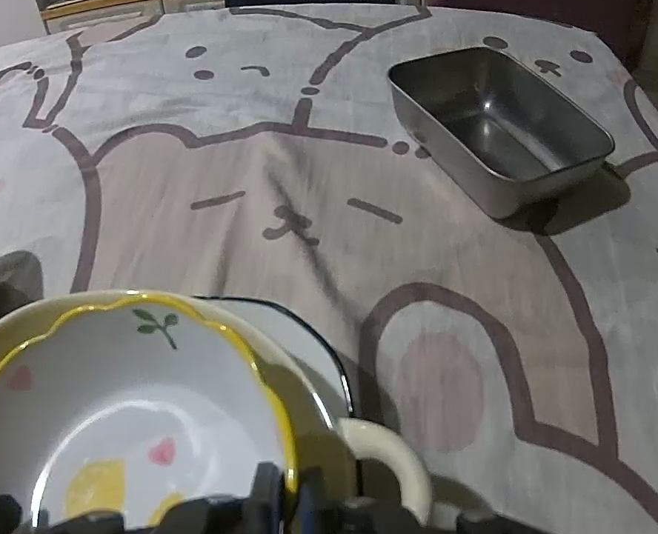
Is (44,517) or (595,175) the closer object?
(44,517)

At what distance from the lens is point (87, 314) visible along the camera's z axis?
0.598ft

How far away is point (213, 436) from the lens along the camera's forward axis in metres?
0.171

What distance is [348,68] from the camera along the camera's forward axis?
443 mm

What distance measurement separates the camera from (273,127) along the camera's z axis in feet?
1.276

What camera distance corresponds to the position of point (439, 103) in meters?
0.387

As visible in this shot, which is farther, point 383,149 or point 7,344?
point 383,149

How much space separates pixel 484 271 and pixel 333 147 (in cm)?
13.8

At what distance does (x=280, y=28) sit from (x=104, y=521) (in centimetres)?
49.8

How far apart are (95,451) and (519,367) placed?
0.657 ft

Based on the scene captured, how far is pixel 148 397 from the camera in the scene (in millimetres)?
185

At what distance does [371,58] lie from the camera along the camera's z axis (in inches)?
17.83

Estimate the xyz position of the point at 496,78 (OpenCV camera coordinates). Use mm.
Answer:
(126, -144, 384)

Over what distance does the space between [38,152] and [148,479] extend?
0.322 metres

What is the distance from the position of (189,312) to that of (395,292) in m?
0.146

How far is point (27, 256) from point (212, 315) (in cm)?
21.8

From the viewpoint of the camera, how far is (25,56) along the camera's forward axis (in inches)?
19.90

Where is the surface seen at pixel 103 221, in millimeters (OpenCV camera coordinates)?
(-144, -32, 335)

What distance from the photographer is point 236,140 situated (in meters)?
0.380

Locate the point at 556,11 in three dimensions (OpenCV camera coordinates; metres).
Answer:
(0.784, -0.906, 1.649)

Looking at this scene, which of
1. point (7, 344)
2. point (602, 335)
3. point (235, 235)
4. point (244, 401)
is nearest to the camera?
point (244, 401)

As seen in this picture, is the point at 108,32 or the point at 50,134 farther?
the point at 108,32

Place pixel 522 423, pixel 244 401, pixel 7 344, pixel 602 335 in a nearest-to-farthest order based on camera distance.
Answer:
pixel 244 401, pixel 7 344, pixel 522 423, pixel 602 335
